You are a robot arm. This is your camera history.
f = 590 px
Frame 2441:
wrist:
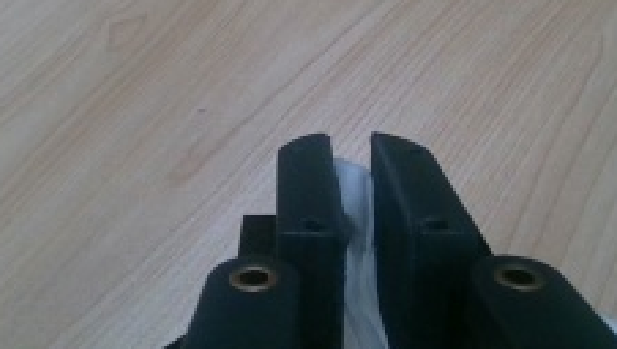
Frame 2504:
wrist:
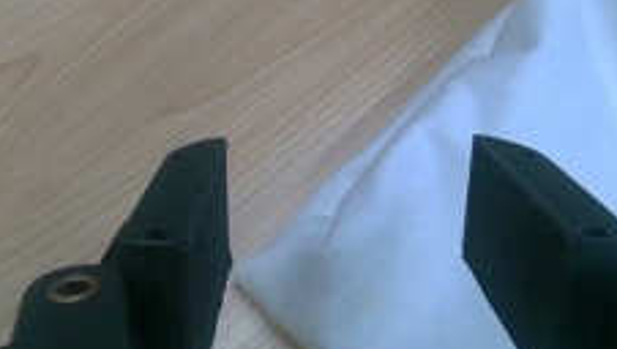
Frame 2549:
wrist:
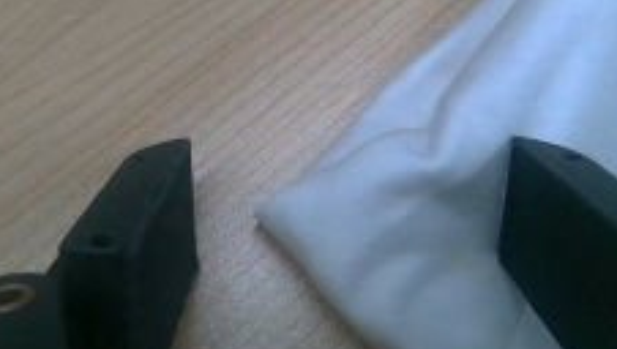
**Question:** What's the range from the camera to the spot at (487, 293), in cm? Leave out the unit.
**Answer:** 9.1

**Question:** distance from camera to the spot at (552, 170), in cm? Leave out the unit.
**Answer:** 8.3

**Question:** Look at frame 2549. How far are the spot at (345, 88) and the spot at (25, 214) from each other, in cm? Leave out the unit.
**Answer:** 6.7

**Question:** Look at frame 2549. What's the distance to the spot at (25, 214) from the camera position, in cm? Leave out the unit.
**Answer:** 10.8

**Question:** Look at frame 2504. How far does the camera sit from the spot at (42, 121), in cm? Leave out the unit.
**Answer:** 18.7

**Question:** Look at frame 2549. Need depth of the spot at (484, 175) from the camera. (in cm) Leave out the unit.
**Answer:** 9.6

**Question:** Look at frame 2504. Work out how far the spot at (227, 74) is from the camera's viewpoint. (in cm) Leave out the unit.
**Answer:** 20.0

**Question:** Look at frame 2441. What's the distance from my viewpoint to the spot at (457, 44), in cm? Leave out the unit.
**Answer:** 22.9

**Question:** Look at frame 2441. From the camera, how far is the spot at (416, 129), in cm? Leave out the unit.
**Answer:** 20.9

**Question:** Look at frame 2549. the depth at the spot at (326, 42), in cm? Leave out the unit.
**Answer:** 12.6

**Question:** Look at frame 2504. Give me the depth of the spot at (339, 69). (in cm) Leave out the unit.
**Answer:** 20.3

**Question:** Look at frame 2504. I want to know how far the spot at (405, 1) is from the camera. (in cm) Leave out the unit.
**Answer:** 22.0

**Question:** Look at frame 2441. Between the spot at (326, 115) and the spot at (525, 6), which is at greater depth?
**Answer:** spot at (525, 6)

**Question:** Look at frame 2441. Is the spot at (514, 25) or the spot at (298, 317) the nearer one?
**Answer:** spot at (298, 317)

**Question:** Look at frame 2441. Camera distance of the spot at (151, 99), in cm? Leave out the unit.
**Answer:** 20.8

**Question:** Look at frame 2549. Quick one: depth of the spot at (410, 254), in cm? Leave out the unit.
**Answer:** 9.0

